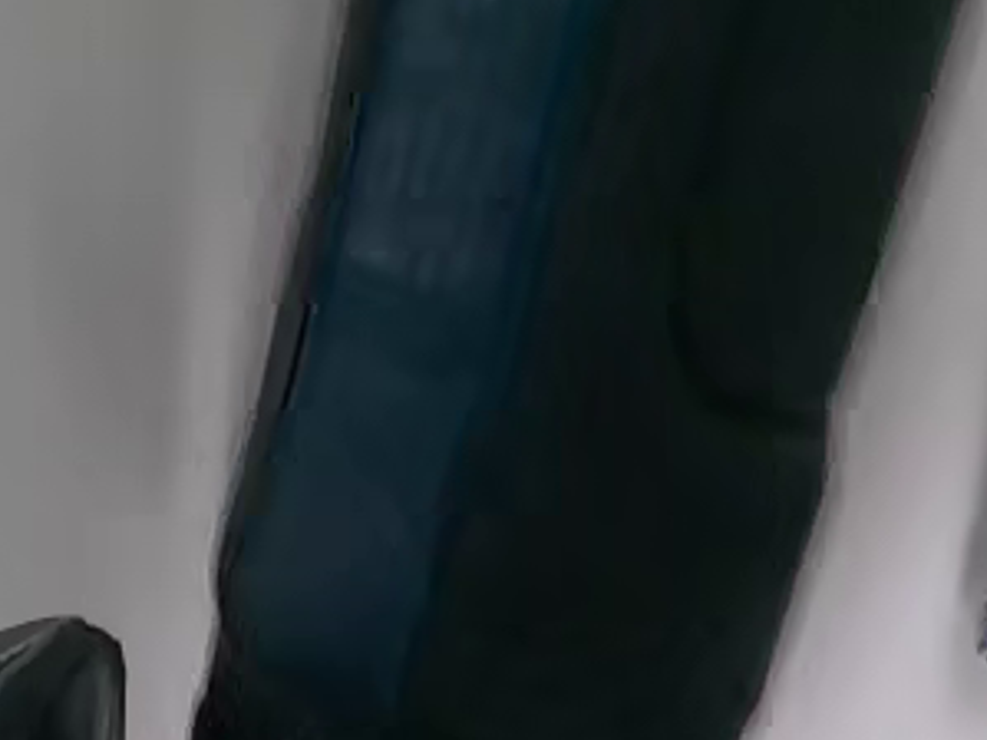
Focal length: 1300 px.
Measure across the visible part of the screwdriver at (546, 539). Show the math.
Real span ≈ 3.5 cm
Endpoints: (246, 453), (782, 607)
Span in the image = √((782 − 246)² + (607 − 453)²) = 558 px
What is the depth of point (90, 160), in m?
0.098
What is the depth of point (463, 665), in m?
0.078
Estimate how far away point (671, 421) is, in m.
0.074
